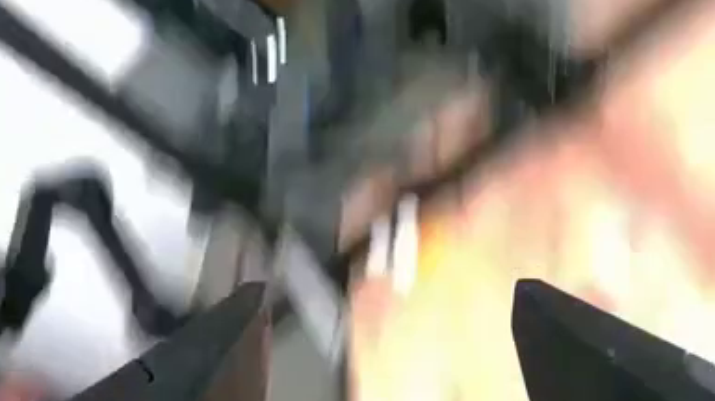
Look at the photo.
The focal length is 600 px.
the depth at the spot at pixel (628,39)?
roughly 68 cm
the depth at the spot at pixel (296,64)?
roughly 142 cm
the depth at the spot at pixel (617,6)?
roughly 74 cm
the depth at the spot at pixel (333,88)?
roughly 108 cm
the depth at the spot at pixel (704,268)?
roughly 46 cm
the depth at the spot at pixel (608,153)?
roughly 61 cm
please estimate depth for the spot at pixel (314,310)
roughly 77 cm
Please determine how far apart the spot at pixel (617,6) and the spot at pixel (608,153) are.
roughly 23 cm
